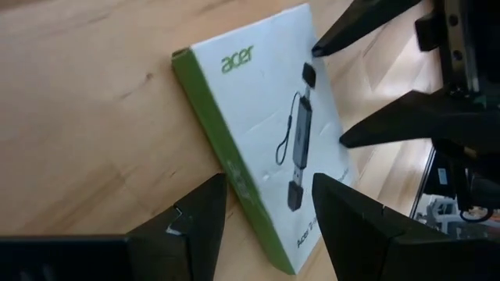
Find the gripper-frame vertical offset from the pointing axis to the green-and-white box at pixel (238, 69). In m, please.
In the gripper's own frame, the vertical correction needed to align with the green-and-white box at pixel (238, 69) is 0.048 metres up.
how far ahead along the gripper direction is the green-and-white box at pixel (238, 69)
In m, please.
The along-axis distance from the fingertips to the green-and-white box at pixel (238, 69) works out to 0.008 metres.
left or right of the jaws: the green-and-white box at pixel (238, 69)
The lateral correction needed for the green-and-white box at pixel (238, 69) is to the left.
